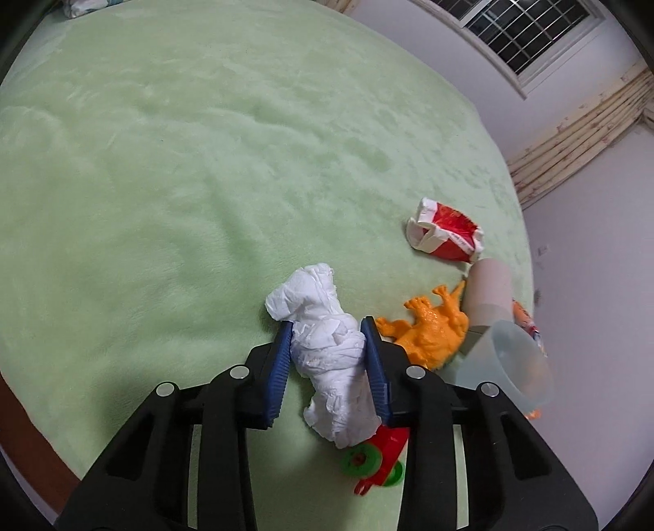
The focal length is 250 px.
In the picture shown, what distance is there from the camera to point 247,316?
111 millimetres

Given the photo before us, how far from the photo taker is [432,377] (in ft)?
0.233

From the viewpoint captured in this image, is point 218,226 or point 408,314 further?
point 408,314

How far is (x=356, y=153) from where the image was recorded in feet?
0.690

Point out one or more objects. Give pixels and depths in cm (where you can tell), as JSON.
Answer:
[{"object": "snack wrapper", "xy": [527, 321]}, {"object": "orange toy dinosaur", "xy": [429, 331], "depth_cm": 13.2}, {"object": "pale blue cup", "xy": [503, 364]}, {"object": "cardboard tube", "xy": [489, 292], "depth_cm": 17.0}, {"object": "green blanket", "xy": [184, 184], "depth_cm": 12.1}, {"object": "crumpled white tissue", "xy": [331, 351], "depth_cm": 9.7}]

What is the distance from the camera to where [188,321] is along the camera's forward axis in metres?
0.097

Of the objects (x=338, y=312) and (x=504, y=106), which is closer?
(x=338, y=312)

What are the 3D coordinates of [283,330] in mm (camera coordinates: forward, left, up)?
(102, 19, -27)

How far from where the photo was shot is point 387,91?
36.4 centimetres

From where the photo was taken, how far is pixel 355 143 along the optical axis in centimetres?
21.9

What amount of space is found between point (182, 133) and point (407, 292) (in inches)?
7.50

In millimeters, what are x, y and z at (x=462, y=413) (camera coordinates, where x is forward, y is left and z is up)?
(60, -42, -46)

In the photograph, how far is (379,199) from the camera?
195 mm

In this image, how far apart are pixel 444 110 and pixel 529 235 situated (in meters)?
1.660

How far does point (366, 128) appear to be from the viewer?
248 mm

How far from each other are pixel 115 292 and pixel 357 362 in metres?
0.114

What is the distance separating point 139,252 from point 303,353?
0.091m

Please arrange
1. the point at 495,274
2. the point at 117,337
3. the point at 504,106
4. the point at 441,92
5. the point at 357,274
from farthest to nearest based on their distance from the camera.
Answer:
the point at 504,106, the point at 441,92, the point at 495,274, the point at 357,274, the point at 117,337
